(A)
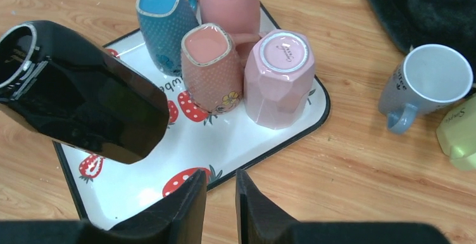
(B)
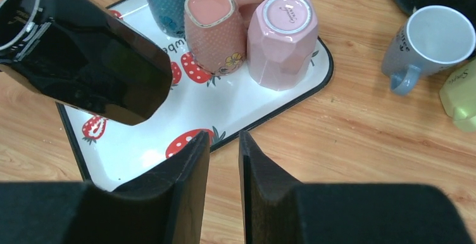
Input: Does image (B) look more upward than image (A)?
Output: no
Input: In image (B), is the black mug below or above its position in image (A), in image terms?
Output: above
